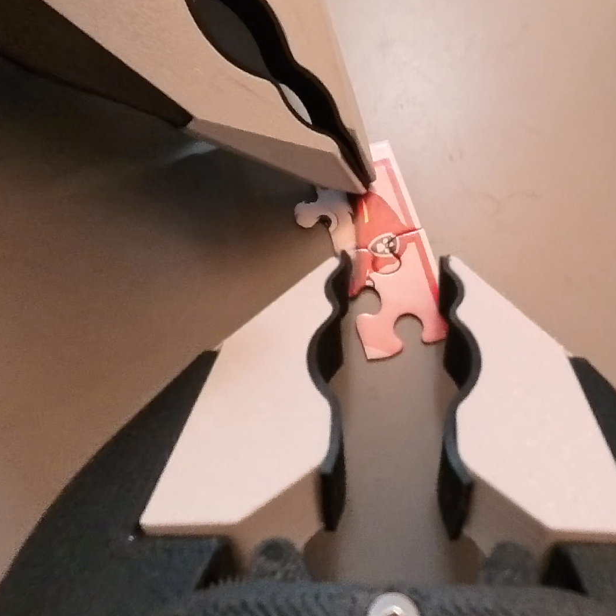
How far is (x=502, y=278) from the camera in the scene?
155 mm

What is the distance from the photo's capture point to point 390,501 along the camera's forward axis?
0.143m

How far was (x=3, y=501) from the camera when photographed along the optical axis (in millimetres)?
169

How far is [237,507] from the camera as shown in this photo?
0.069 meters

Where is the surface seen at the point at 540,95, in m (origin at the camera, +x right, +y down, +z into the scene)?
(0.094, -0.085, 0.171)

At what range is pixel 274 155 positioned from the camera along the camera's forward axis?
0.484 feet

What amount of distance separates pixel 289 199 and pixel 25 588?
5.52 inches

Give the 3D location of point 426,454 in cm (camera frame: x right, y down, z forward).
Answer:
(3.9, 4.7, 14.5)

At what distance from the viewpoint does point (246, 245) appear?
178mm

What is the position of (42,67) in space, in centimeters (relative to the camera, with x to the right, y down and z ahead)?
(-5.7, -5.4, 11.7)

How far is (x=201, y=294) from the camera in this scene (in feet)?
0.576

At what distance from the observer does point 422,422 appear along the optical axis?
0.147 meters

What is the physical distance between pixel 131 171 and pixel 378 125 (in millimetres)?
97

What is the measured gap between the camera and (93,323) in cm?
18.0
